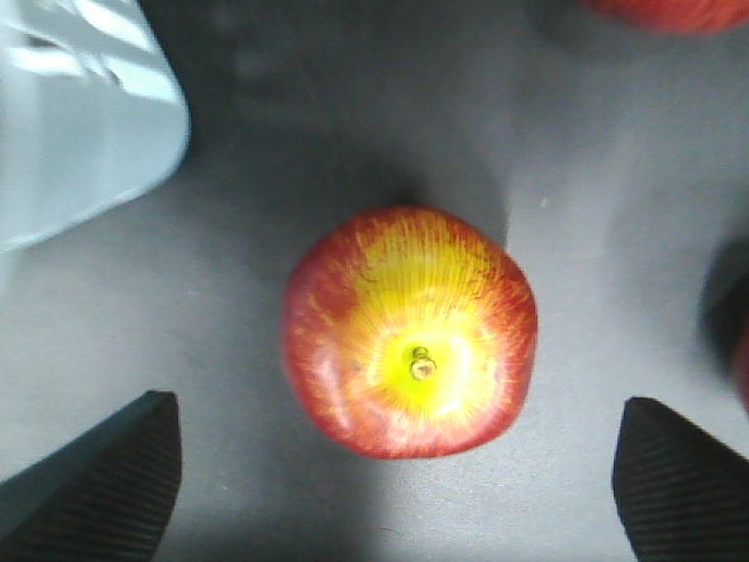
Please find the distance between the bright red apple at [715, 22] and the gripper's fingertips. Measured from the fingertips, the bright red apple at [715, 22] is 123mm away.
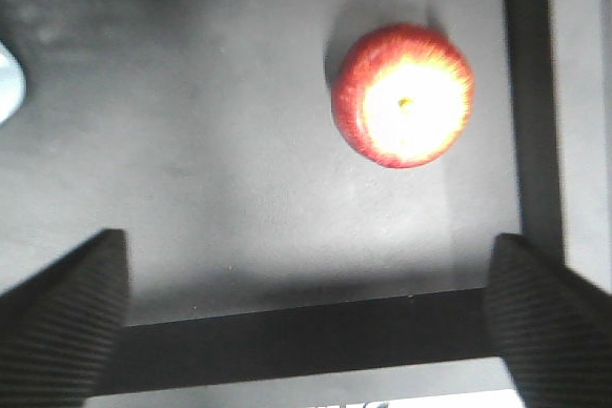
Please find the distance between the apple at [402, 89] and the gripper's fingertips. Measured from the fingertips, the apple at [402, 89] is 150mm away.
